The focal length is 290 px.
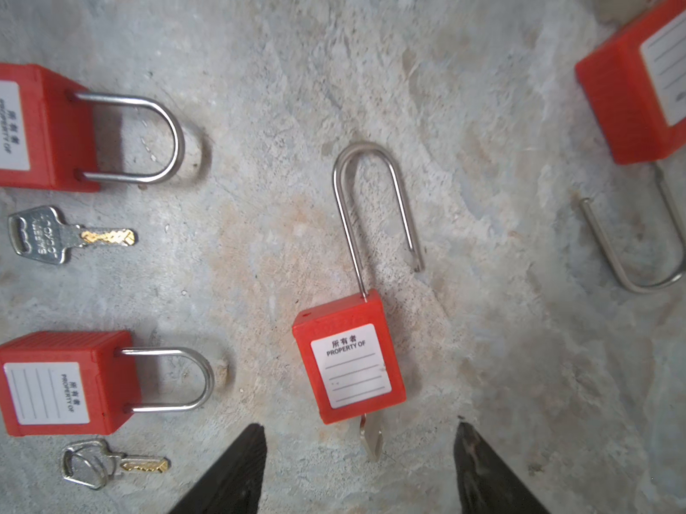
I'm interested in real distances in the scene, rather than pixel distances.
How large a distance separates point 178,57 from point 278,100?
42 mm

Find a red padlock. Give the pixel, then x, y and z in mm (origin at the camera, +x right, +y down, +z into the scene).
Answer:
(350, 361), at (3, 42, 119)

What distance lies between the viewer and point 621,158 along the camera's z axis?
0.402 ft

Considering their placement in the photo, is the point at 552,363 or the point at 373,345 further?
the point at 552,363

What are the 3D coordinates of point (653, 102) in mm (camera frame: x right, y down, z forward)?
(111, -52, 104)

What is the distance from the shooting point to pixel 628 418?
0.144 m

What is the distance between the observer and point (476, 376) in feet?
0.464

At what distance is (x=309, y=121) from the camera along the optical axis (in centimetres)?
12.6

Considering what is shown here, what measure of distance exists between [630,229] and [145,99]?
0.703ft

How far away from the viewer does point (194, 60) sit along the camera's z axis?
12.4cm

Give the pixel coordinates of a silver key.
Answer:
(371, 438)

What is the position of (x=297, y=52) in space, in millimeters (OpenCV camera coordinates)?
(-18, -77, 123)

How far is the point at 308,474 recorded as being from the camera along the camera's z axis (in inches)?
5.92

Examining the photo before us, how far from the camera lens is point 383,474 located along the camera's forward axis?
150 mm

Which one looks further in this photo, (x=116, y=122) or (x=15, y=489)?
(x=15, y=489)

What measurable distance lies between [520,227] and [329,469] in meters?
0.150

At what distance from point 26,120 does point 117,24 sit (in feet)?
0.158

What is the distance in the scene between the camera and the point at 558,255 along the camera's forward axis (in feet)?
0.435
